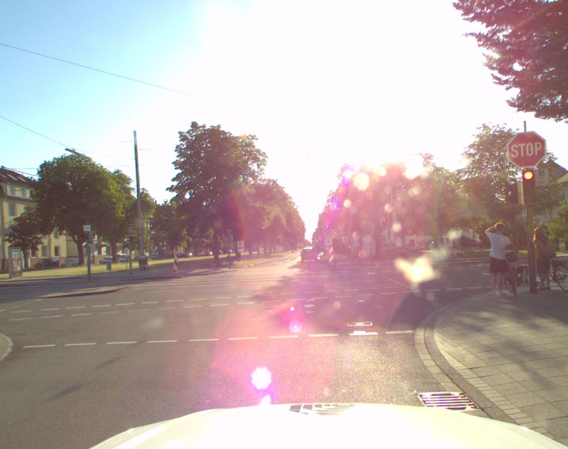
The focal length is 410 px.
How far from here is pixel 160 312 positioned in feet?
34.4

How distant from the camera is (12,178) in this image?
73831mm

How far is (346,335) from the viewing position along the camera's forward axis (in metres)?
6.85

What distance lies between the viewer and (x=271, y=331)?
751 centimetres

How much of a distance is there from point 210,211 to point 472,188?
2235cm

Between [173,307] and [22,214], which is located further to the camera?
[22,214]

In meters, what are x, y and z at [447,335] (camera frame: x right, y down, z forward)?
(2.68, 1.78, 6.34)

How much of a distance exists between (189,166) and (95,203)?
2968 cm

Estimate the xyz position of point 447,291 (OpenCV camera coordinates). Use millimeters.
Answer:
(4856, 1971, 11618)

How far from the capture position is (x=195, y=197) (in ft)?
128

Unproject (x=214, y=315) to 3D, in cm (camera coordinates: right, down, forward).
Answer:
(-160, 213, 964)

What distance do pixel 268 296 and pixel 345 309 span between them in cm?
369

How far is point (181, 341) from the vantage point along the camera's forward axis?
23.2 ft

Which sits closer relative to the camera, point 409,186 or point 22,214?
point 409,186

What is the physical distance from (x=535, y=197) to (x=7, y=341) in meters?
34.1

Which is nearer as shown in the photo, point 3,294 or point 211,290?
point 211,290

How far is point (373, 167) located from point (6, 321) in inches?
1203

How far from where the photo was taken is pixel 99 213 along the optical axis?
5981cm

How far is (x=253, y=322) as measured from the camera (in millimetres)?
8562

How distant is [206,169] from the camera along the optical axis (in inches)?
1504

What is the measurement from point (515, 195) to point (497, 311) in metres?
28.9

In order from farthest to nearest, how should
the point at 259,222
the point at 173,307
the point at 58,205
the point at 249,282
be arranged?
the point at 58,205 > the point at 259,222 > the point at 249,282 > the point at 173,307

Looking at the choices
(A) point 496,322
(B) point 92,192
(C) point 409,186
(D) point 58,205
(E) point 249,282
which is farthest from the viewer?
(B) point 92,192
